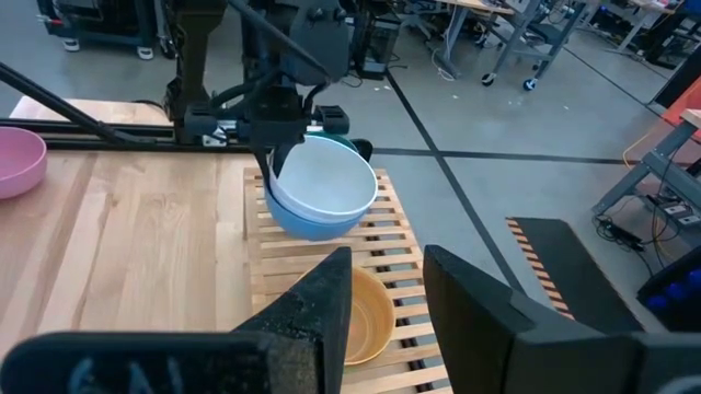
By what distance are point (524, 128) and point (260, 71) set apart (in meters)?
3.284

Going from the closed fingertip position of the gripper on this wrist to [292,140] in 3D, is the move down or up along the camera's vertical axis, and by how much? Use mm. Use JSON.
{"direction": "up", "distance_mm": 83}

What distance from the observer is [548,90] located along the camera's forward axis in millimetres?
3947

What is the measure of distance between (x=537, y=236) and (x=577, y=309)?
478mm

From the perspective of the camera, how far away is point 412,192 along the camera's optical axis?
7.243 ft

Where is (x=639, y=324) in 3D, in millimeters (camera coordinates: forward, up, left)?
(1848, -661, -1517)

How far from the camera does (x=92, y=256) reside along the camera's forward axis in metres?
0.589

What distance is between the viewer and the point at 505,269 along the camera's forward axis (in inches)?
75.30

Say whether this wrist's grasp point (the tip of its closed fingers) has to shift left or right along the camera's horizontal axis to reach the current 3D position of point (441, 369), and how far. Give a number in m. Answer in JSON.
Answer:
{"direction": "right", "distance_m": 0.097}

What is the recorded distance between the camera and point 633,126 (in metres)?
3.782

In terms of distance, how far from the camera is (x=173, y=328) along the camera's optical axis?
53.9 centimetres

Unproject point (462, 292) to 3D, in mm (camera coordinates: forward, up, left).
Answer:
(76, -20, -24)

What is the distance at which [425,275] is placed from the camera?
4.11 inches

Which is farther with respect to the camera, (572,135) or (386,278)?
(572,135)

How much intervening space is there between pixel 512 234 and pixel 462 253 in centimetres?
41.1

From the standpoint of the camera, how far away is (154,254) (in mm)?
616

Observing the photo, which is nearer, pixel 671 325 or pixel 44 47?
pixel 671 325

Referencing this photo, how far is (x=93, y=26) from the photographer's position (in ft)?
8.262

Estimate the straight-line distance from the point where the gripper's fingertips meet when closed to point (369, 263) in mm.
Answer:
404

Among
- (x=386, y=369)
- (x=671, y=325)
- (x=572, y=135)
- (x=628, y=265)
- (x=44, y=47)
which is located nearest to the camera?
(x=386, y=369)

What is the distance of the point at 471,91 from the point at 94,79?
3.127 m

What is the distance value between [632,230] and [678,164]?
1.639ft

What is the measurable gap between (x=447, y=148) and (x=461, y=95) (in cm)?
97.2

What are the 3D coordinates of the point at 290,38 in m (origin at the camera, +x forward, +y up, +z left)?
(0.305, 0.139, 0.053)

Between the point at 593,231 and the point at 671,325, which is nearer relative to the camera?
the point at 671,325

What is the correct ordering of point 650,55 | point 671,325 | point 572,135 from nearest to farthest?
1. point 671,325
2. point 572,135
3. point 650,55

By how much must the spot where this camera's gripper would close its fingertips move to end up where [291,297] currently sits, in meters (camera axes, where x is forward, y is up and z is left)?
(-0.038, -0.001, 0.023)
